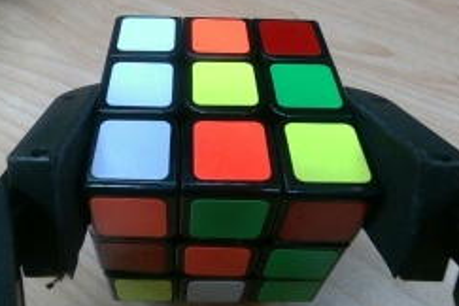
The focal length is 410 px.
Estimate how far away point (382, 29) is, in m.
0.218
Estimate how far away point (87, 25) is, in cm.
22.1
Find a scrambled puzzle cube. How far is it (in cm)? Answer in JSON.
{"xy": [221, 155], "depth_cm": 7.0}
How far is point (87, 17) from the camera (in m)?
0.225
